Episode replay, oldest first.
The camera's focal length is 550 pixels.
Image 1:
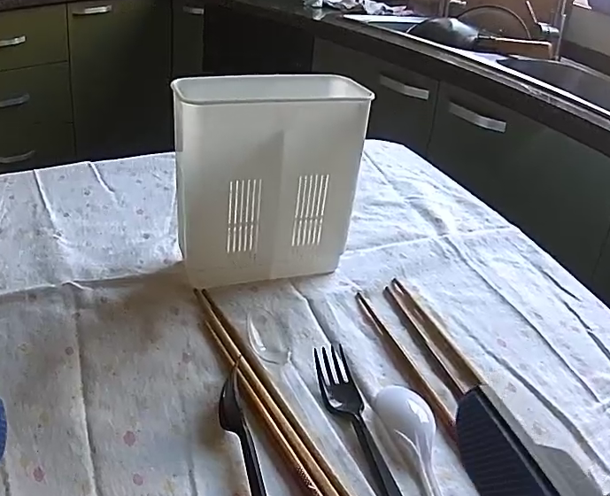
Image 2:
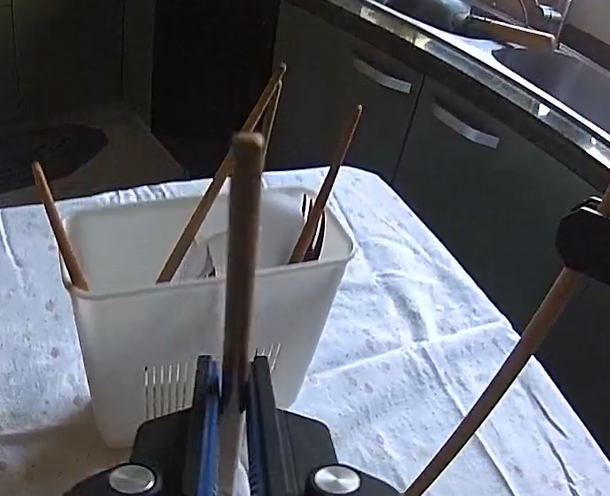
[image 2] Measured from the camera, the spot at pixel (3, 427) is 12.4 inches away.
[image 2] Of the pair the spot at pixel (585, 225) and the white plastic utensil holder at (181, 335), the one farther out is the white plastic utensil holder at (181, 335).
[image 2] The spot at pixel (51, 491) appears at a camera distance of 11.5 inches.
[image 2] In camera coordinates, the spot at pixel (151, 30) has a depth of 62.1 inches.
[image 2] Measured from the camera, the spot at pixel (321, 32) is 38.8 inches away.
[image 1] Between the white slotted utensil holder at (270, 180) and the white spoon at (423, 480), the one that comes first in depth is the white spoon.
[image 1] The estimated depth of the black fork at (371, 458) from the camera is 12.1 inches.
